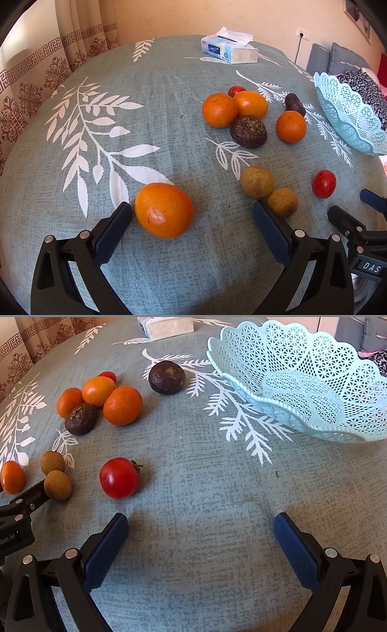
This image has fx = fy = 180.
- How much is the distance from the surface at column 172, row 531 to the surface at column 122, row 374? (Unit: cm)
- approximately 22.1 centimetres
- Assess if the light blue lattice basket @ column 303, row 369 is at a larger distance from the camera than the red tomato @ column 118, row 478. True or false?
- true
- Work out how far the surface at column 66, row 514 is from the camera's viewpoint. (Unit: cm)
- approximately 11.9 centimetres
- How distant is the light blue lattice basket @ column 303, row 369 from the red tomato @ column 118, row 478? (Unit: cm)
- approximately 25.4 centimetres
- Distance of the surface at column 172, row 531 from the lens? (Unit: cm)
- approximately 11.1 centimetres
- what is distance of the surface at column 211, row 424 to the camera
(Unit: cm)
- approximately 15.4 centimetres
